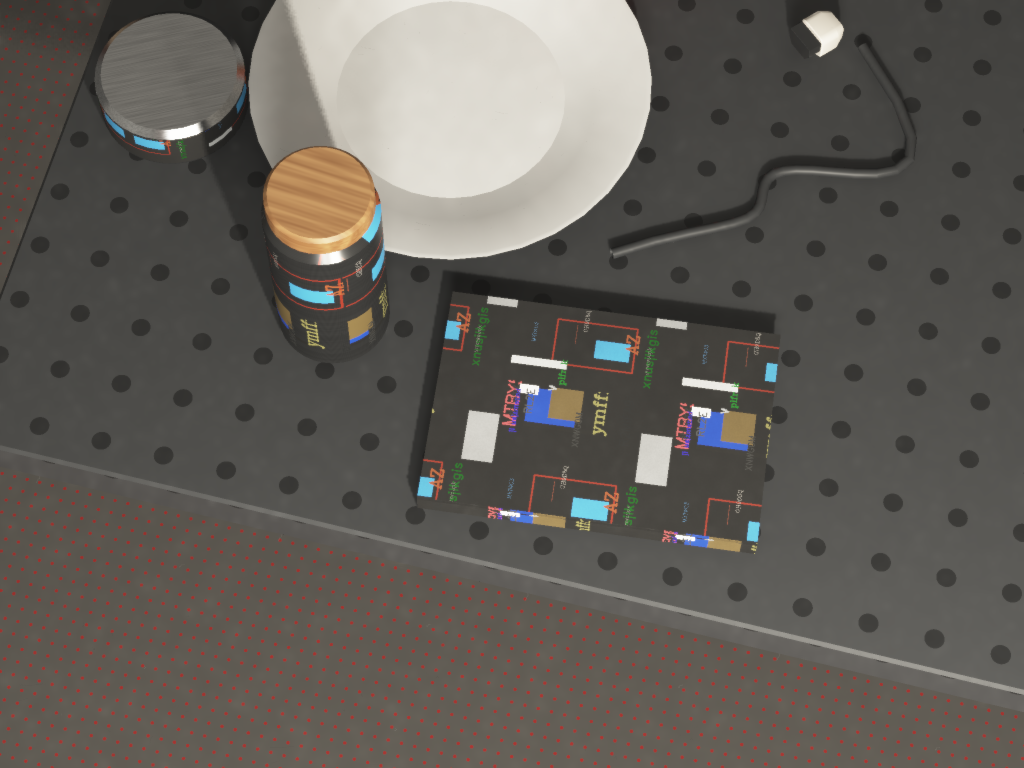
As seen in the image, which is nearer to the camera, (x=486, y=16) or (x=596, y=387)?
(x=596, y=387)

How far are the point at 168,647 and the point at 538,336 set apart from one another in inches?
28.79

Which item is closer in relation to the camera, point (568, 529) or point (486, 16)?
point (568, 529)

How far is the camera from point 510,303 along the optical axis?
4.632ft

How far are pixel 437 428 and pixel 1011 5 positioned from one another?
0.44m

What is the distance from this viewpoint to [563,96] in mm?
1478

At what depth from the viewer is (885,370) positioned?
1.41 m

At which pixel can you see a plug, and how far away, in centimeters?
(816, 34), 148.0 centimeters

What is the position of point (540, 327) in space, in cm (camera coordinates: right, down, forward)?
(1.6, -3.1, 140.6)

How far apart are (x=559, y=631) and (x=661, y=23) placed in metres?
0.68

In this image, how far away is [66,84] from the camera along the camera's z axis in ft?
7.38

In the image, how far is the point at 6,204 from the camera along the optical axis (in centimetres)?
220.0

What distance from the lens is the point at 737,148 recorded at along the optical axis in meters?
1.47

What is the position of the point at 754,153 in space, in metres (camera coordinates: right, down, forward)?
(0.139, -0.132, 1.468)

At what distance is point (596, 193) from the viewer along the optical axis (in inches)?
56.33

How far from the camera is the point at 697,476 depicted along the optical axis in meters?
1.37

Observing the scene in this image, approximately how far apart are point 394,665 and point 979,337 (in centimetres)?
74.6
